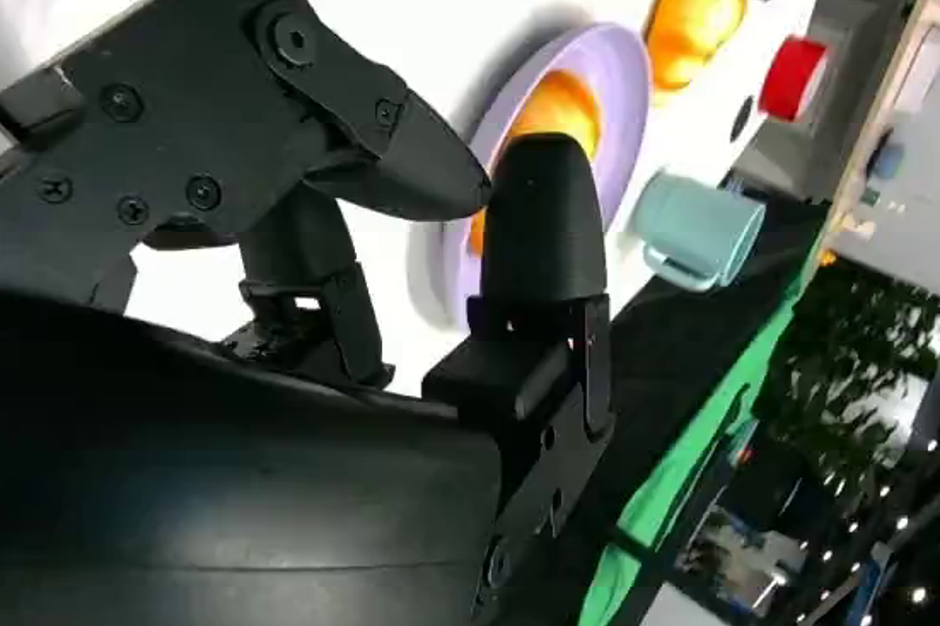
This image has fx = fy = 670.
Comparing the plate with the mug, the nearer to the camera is the plate.
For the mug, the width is 11.6 cm.
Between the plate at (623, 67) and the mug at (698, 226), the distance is 20.9 cm.
